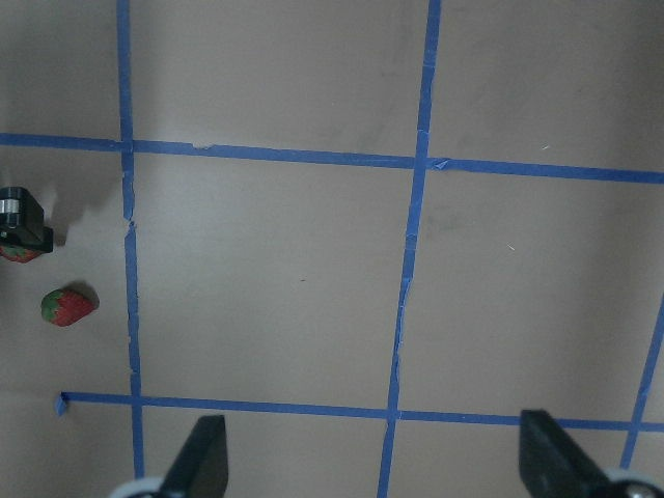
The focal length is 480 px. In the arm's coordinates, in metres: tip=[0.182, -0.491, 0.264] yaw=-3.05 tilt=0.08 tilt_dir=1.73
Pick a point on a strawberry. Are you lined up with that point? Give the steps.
Strawberry: at (65, 306)
Going straight down, the gripper lands at: (348, 261)
Offset right in the image ≈ -0.238 m
Offset up in the image ≈ -0.027 m
Image right, in the arm's axes = (cos(yaw), sin(yaw)) = (cos(-3.05), sin(-3.05)) = (-0.996, -0.091)
Image up, in the arm's axes = (-sin(yaw), cos(yaw)) = (0.091, -0.996)
Move = offset right * image right + offset up * image up = -0.238 * (-0.996, -0.091) + (-0.027) * (0.091, -0.996) = (0.235, 0.049) m
New position = tip + move = (0.182, -0.491) + (0.235, 0.049) = (0.417, -0.442) m
Distance to move = sqrt(0.235^2 + 0.049^2) = 0.240 m
Lined up (within 0.02 m)? 0.240 >= 0.02, so no
